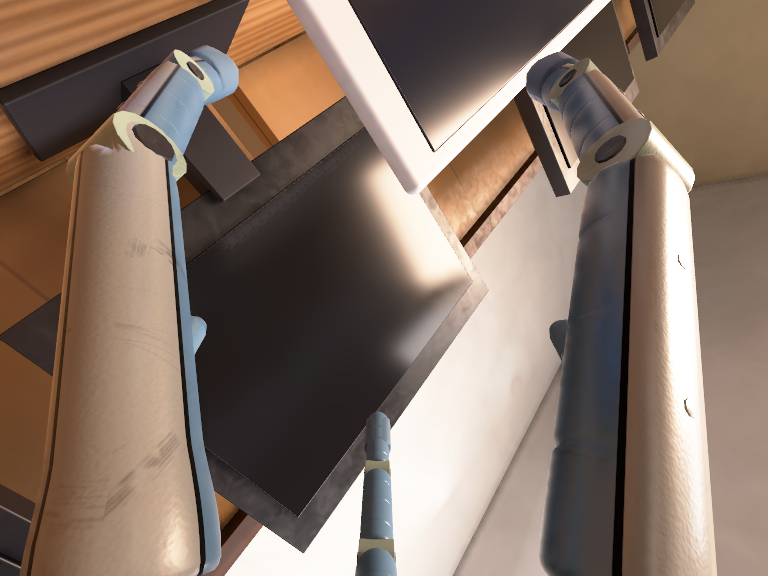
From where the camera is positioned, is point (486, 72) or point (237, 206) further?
point (237, 206)

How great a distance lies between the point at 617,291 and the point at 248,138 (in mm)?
1423

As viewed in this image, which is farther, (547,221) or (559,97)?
(547,221)

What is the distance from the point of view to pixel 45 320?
1.138ft

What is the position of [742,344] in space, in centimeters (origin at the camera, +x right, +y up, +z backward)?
(195.0, -30.7, -196.6)

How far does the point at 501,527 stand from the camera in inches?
76.80

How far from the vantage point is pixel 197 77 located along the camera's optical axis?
0.10 m

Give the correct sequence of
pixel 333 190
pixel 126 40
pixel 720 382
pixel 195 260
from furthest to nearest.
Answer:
pixel 720 382 > pixel 333 190 > pixel 195 260 > pixel 126 40

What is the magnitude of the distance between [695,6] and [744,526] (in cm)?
307.5

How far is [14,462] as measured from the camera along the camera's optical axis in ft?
1.51

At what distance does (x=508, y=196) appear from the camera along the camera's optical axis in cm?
101.1

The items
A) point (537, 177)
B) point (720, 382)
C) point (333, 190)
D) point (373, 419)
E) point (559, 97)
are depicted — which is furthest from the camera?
point (537, 177)

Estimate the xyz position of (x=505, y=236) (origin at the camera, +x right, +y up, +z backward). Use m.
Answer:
(0.729, 0.309, -2.168)

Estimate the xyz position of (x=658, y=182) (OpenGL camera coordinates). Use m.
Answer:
(0.043, 0.016, -0.056)

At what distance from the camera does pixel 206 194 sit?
0.43 m

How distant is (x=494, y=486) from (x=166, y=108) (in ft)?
8.06

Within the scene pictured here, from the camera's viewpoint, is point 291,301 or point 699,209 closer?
point 291,301

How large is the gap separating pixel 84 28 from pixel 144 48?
6.2 cm

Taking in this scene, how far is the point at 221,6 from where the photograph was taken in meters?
0.38

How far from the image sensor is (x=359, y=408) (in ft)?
1.79

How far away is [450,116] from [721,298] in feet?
9.33

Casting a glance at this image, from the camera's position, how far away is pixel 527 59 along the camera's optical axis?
311mm

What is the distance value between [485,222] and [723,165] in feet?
10.72
